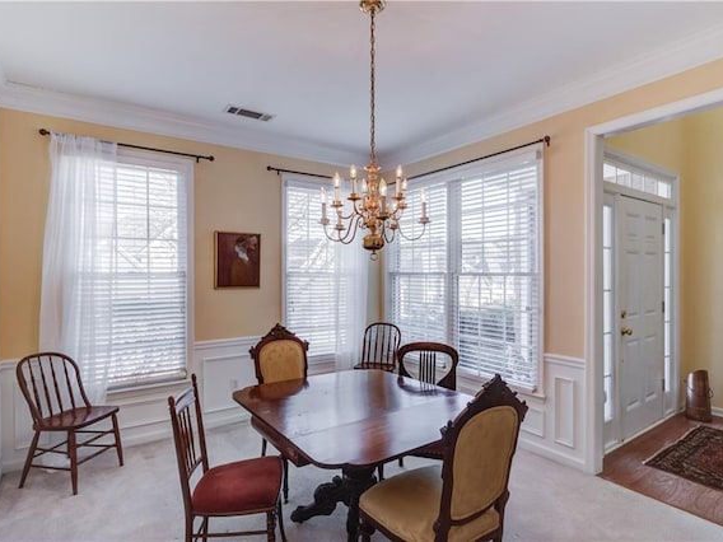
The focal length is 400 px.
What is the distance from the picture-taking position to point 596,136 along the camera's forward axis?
293 centimetres

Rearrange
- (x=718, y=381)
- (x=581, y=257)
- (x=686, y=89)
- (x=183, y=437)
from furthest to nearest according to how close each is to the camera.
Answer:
(x=718, y=381) > (x=581, y=257) > (x=686, y=89) > (x=183, y=437)

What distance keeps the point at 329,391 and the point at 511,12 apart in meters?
2.48

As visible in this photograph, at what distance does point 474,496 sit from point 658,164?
155 inches

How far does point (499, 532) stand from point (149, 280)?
3.36 metres

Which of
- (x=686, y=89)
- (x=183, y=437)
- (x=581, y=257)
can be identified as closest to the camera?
(x=183, y=437)

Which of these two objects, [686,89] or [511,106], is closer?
[686,89]

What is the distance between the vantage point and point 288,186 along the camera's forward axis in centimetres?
446

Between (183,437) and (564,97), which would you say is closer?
(183,437)

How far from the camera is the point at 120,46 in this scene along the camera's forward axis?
2.60m

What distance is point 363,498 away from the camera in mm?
1910

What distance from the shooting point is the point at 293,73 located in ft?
9.55

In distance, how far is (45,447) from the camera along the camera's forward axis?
322 cm

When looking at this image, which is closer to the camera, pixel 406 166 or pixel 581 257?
pixel 581 257

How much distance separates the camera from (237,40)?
98.9 inches

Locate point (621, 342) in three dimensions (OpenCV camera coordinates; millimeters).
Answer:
(2300, 636, 3463)

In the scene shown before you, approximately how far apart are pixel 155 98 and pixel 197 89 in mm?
450

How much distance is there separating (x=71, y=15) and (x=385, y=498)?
3026 mm

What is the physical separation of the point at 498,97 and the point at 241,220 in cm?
268

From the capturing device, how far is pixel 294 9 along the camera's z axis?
2.20 m

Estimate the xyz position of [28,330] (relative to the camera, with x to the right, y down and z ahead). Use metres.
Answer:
(-2.59, 0.46, 3.27)

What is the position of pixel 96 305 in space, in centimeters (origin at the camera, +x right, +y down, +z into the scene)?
(-216, 29, 340)

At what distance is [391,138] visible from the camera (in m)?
4.31
